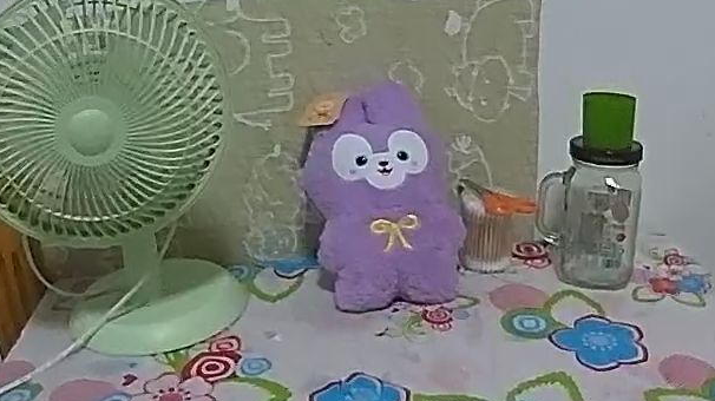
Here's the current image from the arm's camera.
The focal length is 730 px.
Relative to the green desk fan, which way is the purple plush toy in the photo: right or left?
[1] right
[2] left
[1]
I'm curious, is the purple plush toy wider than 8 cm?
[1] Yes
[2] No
[1]
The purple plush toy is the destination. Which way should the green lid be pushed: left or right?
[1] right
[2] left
[2]
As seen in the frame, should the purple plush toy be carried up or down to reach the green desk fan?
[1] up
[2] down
[1]
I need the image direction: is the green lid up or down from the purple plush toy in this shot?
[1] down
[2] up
[2]
